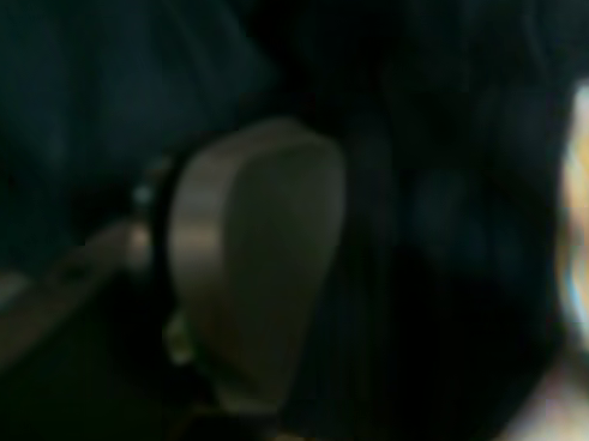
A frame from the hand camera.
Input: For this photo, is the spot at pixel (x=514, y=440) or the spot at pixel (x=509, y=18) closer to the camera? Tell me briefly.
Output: The closer one is the spot at pixel (x=509, y=18).
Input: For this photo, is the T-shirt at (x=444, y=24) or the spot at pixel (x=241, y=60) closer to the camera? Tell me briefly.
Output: The closer one is the T-shirt at (x=444, y=24).
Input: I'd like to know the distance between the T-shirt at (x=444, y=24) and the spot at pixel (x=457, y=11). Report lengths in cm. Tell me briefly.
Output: 0.5 centimeters
